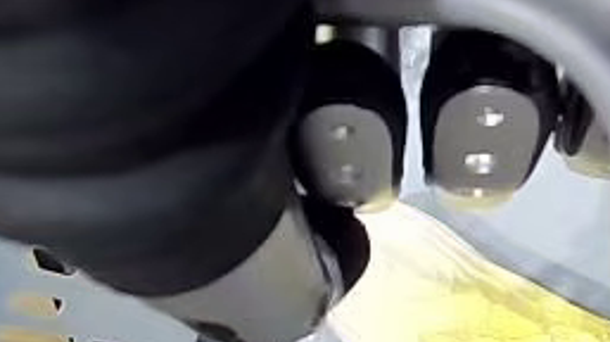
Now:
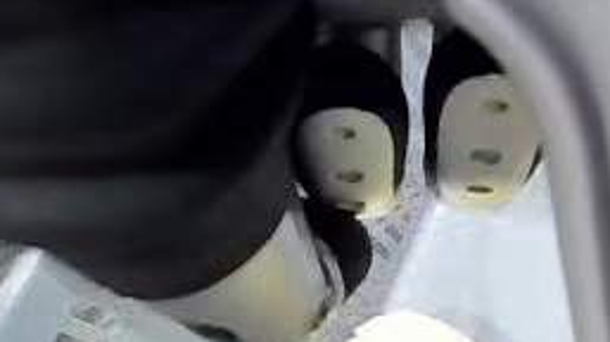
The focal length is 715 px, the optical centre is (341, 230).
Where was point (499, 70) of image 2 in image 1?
moved
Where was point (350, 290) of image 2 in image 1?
on the gripper
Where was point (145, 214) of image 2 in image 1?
on the gripper
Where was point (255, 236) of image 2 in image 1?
on the gripper
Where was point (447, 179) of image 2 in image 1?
on the gripper
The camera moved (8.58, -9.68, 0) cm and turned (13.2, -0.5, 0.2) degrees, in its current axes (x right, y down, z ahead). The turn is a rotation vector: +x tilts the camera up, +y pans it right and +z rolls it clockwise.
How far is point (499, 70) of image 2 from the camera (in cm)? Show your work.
Match in image 1: it moved, so can't triangulate
Depth by eye ≈ 8.2 cm
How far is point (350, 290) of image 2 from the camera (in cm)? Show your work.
Match in image 1: it moves with the camera, so can't triangulate
Depth by eye ≈ 11.7 cm
